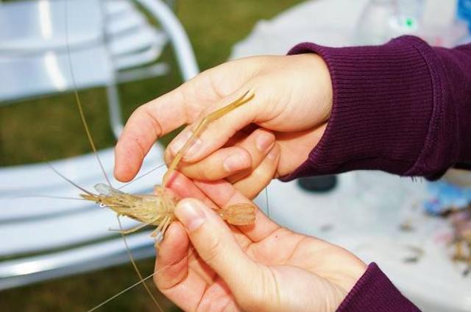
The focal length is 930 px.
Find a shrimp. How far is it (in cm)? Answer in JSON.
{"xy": [164, 197], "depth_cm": 51.7}
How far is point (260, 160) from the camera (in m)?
0.54
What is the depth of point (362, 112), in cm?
52.5
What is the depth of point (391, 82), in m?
0.53
